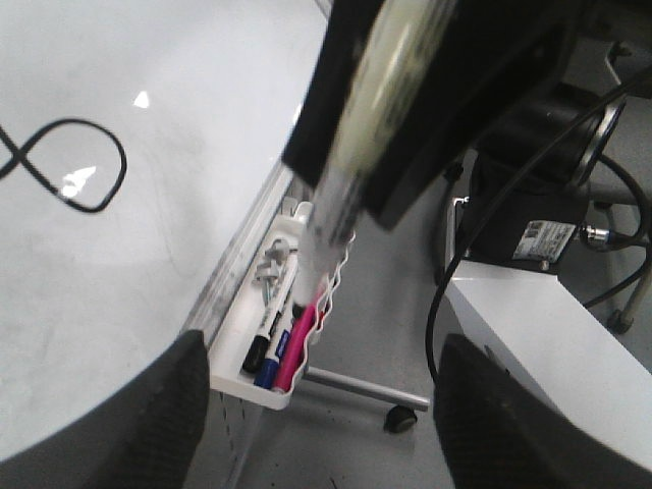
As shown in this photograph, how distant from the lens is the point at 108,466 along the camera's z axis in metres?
0.06

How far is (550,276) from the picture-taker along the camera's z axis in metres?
0.47

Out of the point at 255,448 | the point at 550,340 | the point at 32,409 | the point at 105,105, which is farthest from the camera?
the point at 255,448

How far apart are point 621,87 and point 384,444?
3.340 ft

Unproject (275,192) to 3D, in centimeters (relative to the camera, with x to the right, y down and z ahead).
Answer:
(-3.9, -2.4, 38.0)

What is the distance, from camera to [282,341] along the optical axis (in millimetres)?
464

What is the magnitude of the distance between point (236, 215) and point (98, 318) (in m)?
0.12

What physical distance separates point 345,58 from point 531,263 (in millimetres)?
384

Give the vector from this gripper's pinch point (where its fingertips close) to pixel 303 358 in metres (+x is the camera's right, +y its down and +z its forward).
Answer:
(-0.021, 0.090, 0.346)

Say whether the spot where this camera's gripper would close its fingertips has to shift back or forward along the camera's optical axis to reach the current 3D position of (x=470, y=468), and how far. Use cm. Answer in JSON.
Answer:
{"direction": "back", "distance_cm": 2.4}

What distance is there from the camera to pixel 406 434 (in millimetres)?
1174

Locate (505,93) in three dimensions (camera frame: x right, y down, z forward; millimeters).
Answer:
(49, -35, 137)

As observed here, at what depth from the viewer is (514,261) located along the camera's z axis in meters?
0.46

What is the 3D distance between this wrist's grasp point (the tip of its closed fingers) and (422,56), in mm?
78

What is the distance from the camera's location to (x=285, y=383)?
44.0 centimetres

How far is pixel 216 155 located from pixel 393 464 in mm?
1005

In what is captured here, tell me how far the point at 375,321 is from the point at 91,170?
1.11 m

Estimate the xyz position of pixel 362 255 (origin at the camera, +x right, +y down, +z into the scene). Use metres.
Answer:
(0.103, 0.090, 1.453)

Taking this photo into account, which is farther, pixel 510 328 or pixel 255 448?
pixel 255 448

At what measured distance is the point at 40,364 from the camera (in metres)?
0.22

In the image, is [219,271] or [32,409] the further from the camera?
[219,271]

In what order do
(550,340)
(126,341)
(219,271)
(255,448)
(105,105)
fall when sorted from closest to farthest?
(126,341)
(105,105)
(219,271)
(550,340)
(255,448)

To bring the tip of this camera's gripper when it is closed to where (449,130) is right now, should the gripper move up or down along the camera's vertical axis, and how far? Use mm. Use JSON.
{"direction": "up", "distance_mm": 58}

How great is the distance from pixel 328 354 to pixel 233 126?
3.149ft

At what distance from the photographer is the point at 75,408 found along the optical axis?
9.01 inches

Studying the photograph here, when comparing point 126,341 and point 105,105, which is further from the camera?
point 105,105

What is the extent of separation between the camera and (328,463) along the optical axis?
43.84 inches
